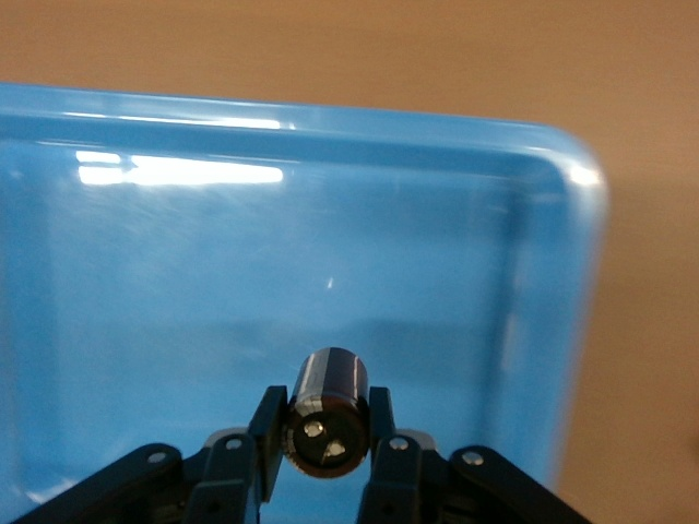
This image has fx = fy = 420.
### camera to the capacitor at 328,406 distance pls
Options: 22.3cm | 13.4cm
13.4cm

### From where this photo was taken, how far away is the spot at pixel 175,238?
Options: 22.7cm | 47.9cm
22.7cm

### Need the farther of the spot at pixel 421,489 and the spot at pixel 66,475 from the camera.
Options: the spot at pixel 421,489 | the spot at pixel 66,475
the spot at pixel 66,475

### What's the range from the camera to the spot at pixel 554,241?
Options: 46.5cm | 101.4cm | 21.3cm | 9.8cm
21.3cm

